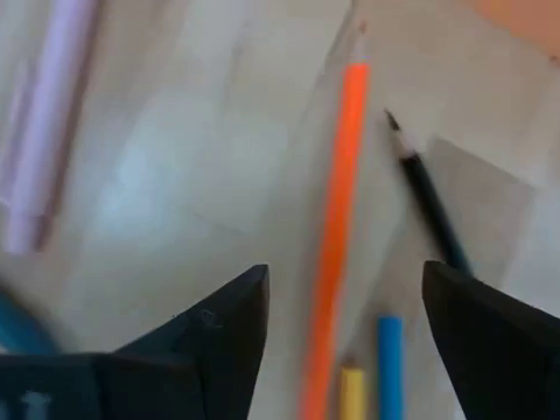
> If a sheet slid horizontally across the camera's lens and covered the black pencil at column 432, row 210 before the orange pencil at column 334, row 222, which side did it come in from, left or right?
Right
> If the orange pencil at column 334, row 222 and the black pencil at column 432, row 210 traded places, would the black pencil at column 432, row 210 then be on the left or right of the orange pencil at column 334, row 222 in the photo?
Left
